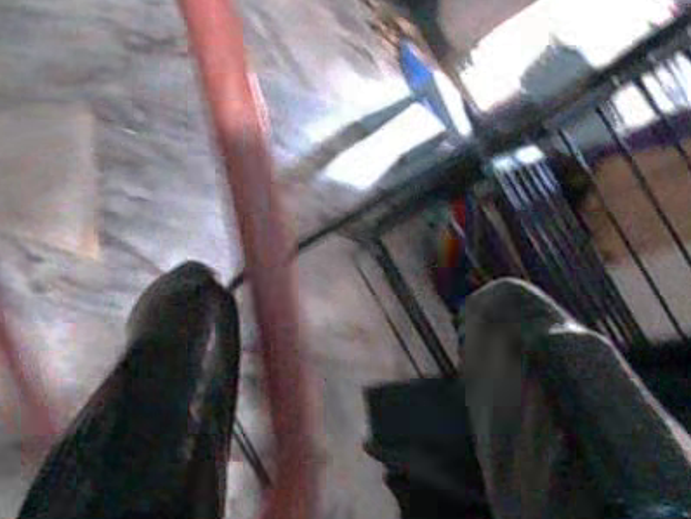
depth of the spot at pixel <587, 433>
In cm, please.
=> approx. 6.7 centimetres
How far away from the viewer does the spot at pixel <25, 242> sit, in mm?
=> approx. 962 millimetres
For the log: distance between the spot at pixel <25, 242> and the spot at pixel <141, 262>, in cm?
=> approx. 20.5 centimetres
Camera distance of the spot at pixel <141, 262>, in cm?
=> approx. 112.8 centimetres
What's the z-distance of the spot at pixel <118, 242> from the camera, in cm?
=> approx. 110.7 centimetres
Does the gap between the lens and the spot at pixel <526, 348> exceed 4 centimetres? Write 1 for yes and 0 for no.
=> 1
